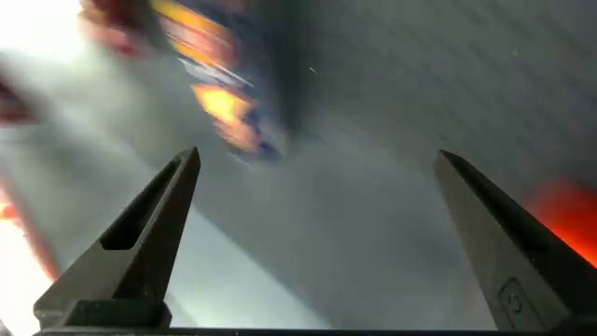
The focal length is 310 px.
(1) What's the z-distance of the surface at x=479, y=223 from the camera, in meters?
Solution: 0.091 meters from the camera.
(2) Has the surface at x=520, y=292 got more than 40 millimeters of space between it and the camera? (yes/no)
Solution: yes
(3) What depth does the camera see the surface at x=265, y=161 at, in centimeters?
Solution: The camera is 36.2 centimeters from the surface at x=265, y=161.
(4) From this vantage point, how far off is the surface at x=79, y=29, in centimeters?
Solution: That's 56.0 centimeters.
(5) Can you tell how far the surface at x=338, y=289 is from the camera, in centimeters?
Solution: It's roughly 28.0 centimeters from the lens.
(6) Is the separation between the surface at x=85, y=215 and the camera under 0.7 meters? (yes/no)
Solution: yes
